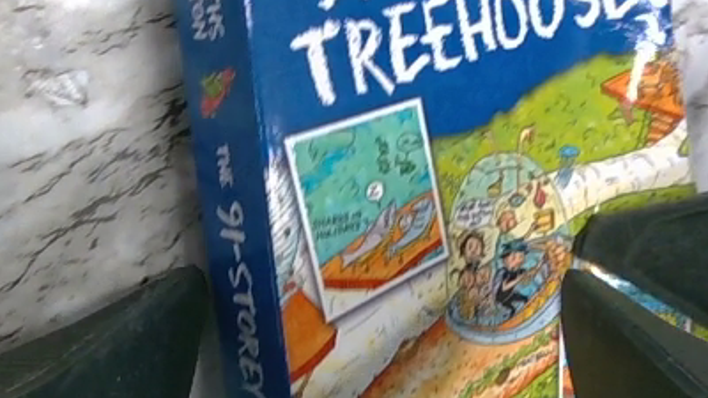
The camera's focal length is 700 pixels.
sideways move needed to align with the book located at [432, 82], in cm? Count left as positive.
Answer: -1.2
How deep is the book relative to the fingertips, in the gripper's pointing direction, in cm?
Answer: 3.6
